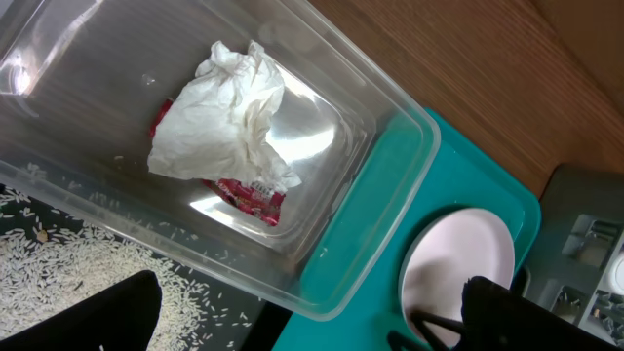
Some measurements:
Under 97mm from my fingertips to the red sauce packet located at <254, 199>? Return JSON.
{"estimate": false}
Please report the distance between the fingertips and the small white plate located at <460, 250>. [millimetres] Return JSON.
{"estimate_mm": 388}
